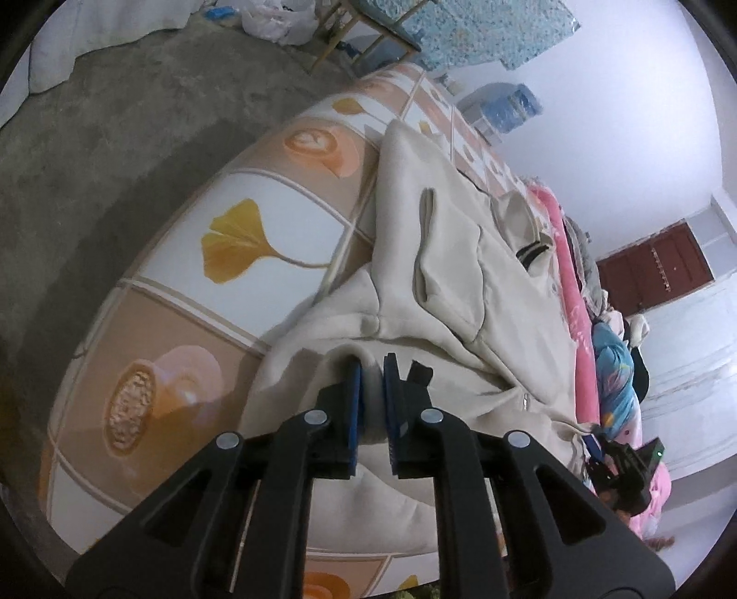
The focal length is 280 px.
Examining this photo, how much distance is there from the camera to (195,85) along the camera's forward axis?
624mm

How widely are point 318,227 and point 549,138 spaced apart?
225.7 cm

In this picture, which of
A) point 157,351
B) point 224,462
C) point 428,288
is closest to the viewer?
point 224,462

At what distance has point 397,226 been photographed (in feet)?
0.589

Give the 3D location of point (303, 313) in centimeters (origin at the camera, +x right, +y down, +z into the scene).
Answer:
(-3.3, 0.9, 13.8)

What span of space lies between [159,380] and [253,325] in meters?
0.050

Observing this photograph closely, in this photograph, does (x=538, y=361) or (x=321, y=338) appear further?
(x=538, y=361)

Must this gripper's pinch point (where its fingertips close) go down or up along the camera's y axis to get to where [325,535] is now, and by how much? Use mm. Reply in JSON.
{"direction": "down", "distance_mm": 79}

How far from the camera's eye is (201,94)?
2.084ft

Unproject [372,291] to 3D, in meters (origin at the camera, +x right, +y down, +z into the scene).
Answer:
(0.001, -0.002, 0.147)

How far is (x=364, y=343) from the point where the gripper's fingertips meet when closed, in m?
0.021

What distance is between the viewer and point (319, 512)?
0.335ft

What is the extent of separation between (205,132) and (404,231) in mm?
802

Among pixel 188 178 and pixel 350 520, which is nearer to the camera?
pixel 350 520

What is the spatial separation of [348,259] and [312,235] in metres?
0.025

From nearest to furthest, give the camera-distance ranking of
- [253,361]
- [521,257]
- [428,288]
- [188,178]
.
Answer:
[253,361] < [428,288] < [521,257] < [188,178]

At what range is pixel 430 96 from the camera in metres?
0.408

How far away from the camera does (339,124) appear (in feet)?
0.683

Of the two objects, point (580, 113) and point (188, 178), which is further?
point (580, 113)

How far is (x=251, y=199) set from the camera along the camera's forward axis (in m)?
0.139

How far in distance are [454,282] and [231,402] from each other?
16.8cm

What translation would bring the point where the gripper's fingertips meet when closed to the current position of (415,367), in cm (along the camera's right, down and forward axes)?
(2.8, 1.0, 3.8)

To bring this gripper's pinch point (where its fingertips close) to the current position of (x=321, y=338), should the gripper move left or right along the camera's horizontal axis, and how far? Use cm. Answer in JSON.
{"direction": "left", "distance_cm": 2.2}

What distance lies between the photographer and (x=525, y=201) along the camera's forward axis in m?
0.338

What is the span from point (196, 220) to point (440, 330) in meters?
0.157

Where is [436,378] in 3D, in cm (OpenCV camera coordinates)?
(4.5, 5.7, 18.1)

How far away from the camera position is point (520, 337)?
0.855 feet
